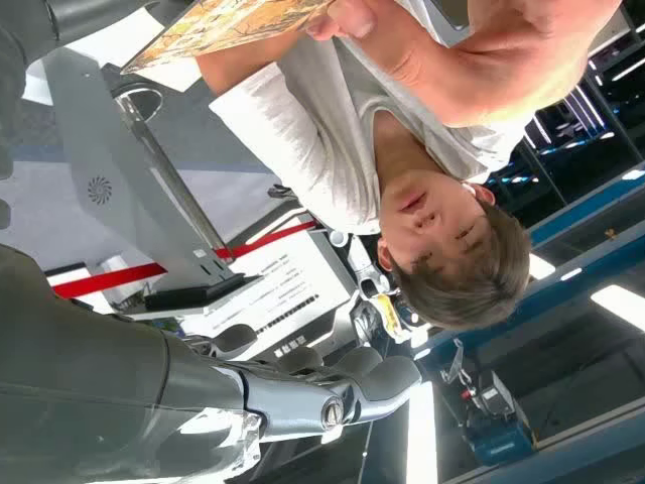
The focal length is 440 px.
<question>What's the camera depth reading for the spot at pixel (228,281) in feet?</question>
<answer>4.7</answer>
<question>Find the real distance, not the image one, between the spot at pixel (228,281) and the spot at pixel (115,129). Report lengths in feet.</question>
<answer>2.1</answer>
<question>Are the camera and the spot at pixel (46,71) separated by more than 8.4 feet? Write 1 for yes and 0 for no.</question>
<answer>0</answer>
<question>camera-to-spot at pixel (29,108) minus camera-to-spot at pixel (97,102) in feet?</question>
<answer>0.8</answer>
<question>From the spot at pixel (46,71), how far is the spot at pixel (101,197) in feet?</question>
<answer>1.5</answer>
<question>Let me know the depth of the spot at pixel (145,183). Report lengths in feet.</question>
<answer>4.6</answer>
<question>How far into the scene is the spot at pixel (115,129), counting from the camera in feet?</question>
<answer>4.7</answer>
